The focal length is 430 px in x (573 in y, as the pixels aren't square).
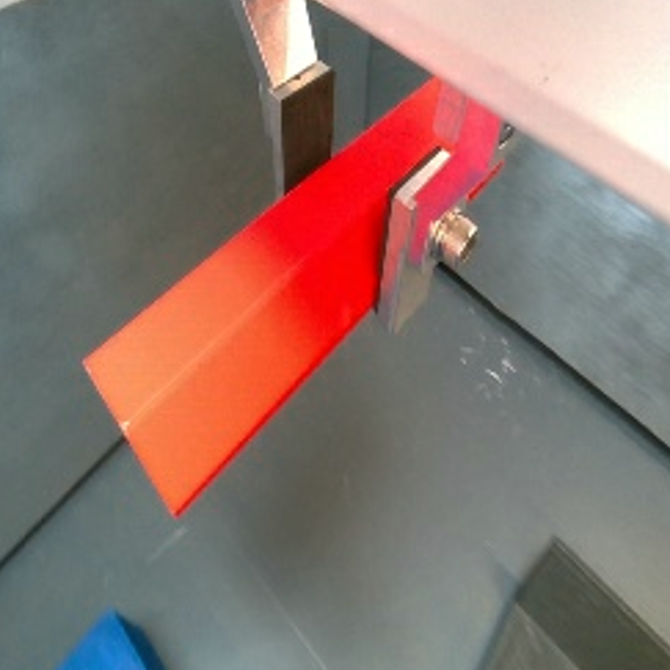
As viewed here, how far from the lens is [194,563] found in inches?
10.85

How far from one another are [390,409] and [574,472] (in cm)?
13.8

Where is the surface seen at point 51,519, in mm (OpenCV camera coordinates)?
(-192, 94, 282)

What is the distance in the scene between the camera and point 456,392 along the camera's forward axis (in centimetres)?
34.3

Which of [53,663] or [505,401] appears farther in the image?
[505,401]

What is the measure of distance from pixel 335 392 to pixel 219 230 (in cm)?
13.2

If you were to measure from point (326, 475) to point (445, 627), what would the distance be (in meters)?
0.104

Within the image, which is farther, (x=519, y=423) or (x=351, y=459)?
(x=519, y=423)

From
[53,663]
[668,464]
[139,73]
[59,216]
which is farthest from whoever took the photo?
[668,464]

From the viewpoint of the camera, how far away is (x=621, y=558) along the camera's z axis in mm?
293

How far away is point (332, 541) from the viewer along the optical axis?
11.29 inches

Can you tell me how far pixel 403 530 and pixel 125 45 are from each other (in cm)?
31.5

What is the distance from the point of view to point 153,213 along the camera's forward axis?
30.8cm

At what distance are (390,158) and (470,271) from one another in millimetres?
248

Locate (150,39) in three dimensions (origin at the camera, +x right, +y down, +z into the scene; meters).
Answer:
(-0.131, -0.157, 0.301)

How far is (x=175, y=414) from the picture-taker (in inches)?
4.21

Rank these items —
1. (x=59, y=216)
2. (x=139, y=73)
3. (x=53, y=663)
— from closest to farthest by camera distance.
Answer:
(x=53, y=663), (x=59, y=216), (x=139, y=73)

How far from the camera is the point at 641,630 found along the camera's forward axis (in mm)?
240

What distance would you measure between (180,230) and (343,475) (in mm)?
182

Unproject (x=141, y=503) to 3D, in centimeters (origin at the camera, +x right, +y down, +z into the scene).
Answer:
(-13.3, 8.7, 29.0)

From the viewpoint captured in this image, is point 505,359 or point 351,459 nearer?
point 351,459

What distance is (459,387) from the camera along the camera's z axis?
0.345 meters

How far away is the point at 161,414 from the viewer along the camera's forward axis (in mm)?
104
